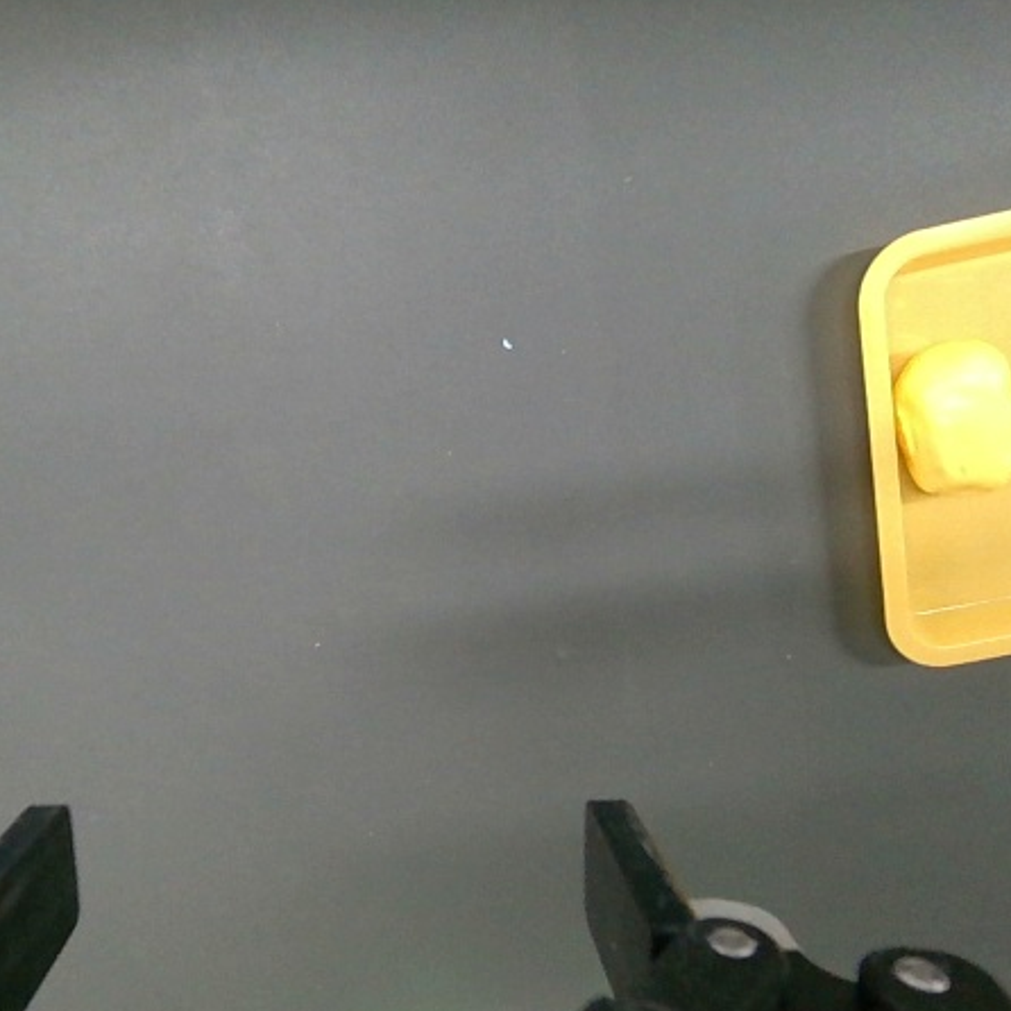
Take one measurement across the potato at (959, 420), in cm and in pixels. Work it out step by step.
Real size ≈ 8.4 cm
Endpoints: (950, 341), (968, 487)
Size in pixels = √((968 − 950)² + (487 − 341)²) = 147 px
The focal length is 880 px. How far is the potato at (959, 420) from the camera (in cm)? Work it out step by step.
Distance = focal length × real size / size in pixels = 880 × 8.4 / 147 = 50.3 cm
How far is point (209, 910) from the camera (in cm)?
62.6
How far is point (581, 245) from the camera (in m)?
0.512
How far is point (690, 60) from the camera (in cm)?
48.7
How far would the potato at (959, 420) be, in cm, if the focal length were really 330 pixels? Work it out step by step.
Distance = focal length × real size / size in pixels = 330 × 8.4 / 147 = 18.9 cm
